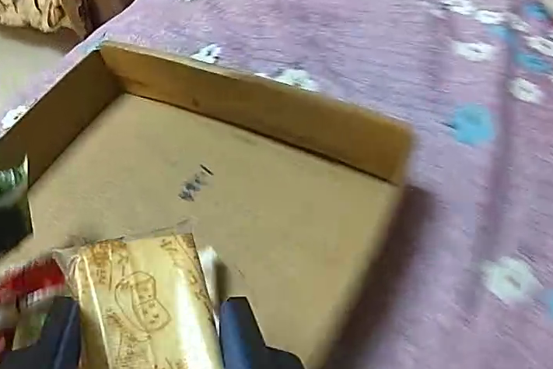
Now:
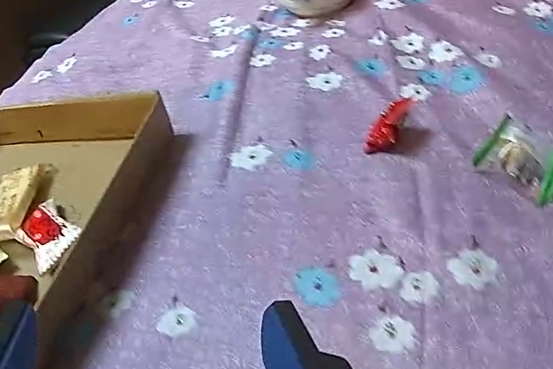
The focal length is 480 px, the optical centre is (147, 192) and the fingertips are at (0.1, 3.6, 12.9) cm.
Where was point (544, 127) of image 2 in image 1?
out of view
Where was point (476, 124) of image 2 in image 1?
out of view
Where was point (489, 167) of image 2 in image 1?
out of view
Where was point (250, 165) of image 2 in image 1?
[508, 296]
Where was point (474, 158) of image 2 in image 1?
out of view
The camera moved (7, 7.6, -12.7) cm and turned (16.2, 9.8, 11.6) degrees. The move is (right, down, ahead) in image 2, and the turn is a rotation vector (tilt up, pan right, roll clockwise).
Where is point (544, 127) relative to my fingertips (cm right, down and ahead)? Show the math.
Match in image 1: out of view, so can't triangulate
Depth by eye ≈ 20.9 cm
Right of the camera ≈ 23.6 cm
Down from the camera ≈ -3.8 cm
From the fingertips = (right, down, depth) − fingertips = (23.6, -3.8, 20.9) − (0.1, 3.6, 12.9) = (23.5, -7.4, 8.0) cm
Between the fingers? no
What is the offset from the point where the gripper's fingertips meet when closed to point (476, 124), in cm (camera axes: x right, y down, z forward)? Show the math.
Match in image 1: out of view, so can't triangulate
Depth by eye ≈ 23.9 cm
Right of the camera ≈ 20.0 cm
Down from the camera ≈ -4.1 cm
From the fingertips = (right, down, depth) − fingertips = (20.0, -4.1, 23.9) − (0.1, 3.6, 12.9) = (19.9, -7.7, 11.0) cm
Between the fingers? no
